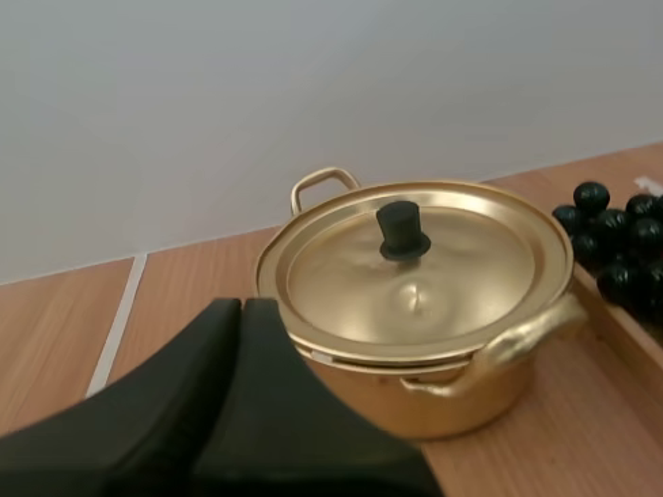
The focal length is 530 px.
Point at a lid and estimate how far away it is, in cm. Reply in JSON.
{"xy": [404, 273], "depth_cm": 27.3}
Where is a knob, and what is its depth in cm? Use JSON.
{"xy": [406, 242], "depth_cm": 28.2}
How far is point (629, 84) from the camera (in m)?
0.47
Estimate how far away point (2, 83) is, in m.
0.43
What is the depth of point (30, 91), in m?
0.44
